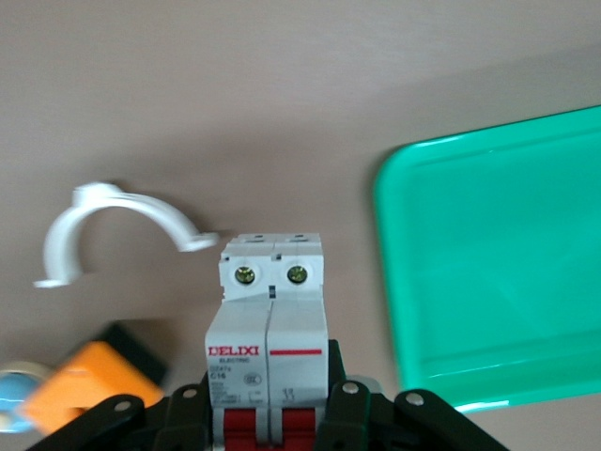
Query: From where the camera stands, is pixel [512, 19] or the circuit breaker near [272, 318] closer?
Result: the circuit breaker near [272, 318]
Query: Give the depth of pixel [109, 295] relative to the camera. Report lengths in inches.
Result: 13.0 in
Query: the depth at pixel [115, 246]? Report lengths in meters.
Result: 0.315 m
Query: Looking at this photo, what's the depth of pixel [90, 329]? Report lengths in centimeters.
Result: 34.2 cm
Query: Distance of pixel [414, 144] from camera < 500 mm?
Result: yes
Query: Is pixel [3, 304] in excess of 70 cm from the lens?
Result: no
